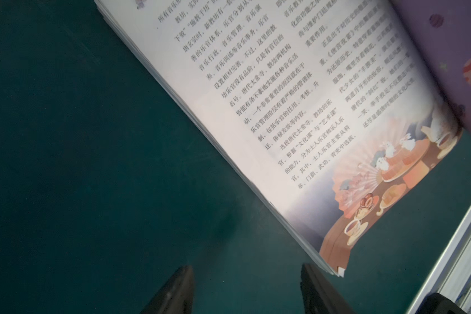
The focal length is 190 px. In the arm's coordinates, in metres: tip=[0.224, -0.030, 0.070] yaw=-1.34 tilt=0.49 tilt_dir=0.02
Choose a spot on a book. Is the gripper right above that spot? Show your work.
Book: pixel (291, 66)
Where the gripper would land: (241, 219)
Offset right in the picture ~ 0.037 m
Offset up in the picture ~ 0.110 m
Picture right, in the arm's axes = (cos(yaw), sin(yaw)) = (cos(-1.34), sin(-1.34)) = (0.229, -0.973)
Picture up, in the arm's axes = (-sin(yaw), cos(yaw)) = (0.973, 0.229)
Move = offset right * picture right + offset up * picture up = 0.037 * (0.229, -0.973) + 0.110 * (0.973, 0.229) = (0.116, -0.011) m
Target = tip + move = (0.224, -0.030) + (0.116, -0.011) = (0.340, -0.041) m
Distance to move = sqrt(0.116**2 + (-0.011)**2) = 0.117 m
Lined up (within 0.02 m)? 0.117 >= 0.02, so no
